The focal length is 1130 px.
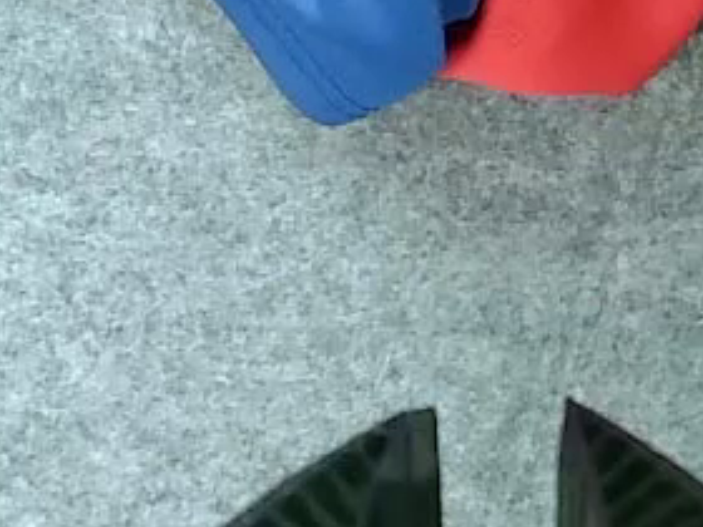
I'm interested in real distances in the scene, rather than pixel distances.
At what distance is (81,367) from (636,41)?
0.145 meters

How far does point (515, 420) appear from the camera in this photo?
0.244 meters

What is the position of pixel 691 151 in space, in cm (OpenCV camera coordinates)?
(7.1, -2.3, 22.9)

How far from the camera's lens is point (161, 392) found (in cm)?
26.4

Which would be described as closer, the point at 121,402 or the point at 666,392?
the point at 666,392

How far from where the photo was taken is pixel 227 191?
256 millimetres

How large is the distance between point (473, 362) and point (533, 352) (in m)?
0.013

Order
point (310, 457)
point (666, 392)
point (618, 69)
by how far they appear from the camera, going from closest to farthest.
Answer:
point (618, 69) → point (666, 392) → point (310, 457)

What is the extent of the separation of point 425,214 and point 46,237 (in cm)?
8.7

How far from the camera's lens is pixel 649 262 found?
23.3 cm

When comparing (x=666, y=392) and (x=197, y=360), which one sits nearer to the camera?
(x=666, y=392)

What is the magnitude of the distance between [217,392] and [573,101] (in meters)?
0.102

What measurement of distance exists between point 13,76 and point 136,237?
0.149 ft

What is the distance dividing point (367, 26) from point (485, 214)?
0.206 ft

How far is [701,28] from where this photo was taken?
227 mm

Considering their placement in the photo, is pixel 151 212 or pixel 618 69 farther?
pixel 151 212

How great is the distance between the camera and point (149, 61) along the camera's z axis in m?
0.258

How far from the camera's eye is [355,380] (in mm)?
252

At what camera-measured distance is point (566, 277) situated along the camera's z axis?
0.781ft

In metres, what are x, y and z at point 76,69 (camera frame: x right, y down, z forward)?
(-0.060, -0.043, 0.263)

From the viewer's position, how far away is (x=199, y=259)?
25.9 cm

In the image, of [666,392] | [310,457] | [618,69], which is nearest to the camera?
[618,69]

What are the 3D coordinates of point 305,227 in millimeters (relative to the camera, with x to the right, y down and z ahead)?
(-10, -8, 252)
